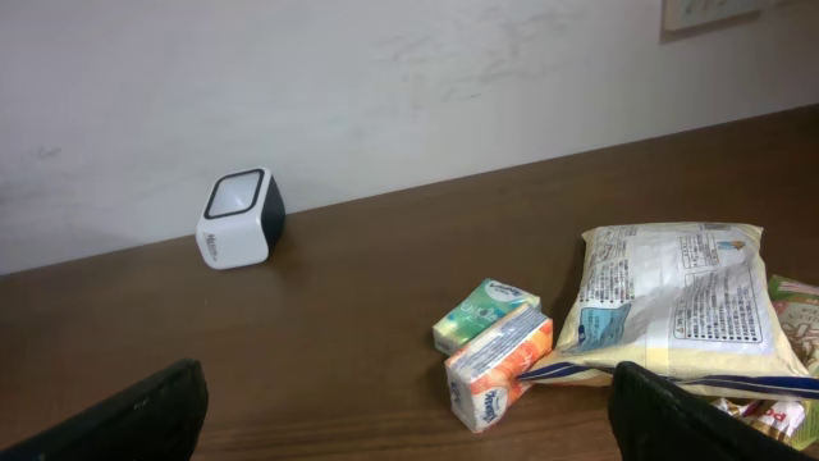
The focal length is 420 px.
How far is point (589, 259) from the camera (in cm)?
34.9
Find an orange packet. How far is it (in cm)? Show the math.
Location: (484, 366)
Endpoints: (452, 406), (552, 326)
Apparent size = √((552 - 452)² + (406 - 326)²) = 128 px
Actual size ≈ 8.1 cm
Distance from the camera = focal length × actual size / apparent size = 420 × 8.1 / 128 = 26.6 cm
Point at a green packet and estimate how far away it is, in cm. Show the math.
Location: (495, 299)
Endpoints: (433, 334), (521, 290)
Apparent size = √((521 - 433)² + (334 - 290)²) = 98 px
Actual size ≈ 7.8 cm
Distance from the camera = focal length × actual size / apparent size = 420 × 7.8 / 98 = 33.4 cm
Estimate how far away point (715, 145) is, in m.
0.525
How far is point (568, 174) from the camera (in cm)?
55.0
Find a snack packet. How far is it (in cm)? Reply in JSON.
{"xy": [672, 313], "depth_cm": 22.6}
